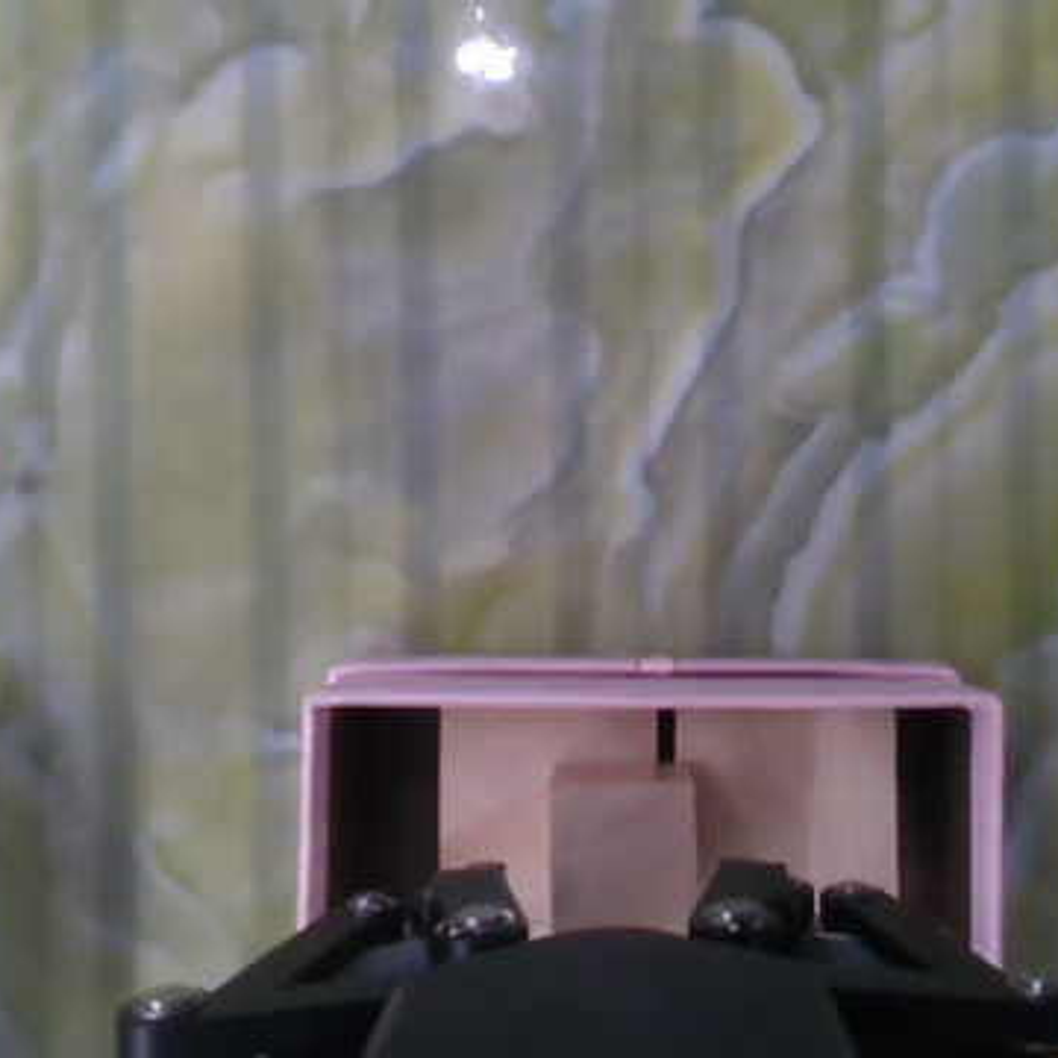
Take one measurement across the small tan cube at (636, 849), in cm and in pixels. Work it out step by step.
True size ~ 2.9 cm
Edge pixels: (551, 849), (695, 849)
Size in the image = 695 - 551 = 144 px
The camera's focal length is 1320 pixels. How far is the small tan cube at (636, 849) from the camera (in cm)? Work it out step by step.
Depth = focal length * true size / size in the image = 1320 * 2.9 / 144 = 26.6 cm
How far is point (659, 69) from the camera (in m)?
0.35
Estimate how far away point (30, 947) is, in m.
0.34
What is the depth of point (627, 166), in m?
0.35
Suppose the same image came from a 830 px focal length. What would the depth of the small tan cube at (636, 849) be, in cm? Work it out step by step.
Depth = focal length * true size / size in the image = 830 * 2.9 / 144 = 16.7 cm
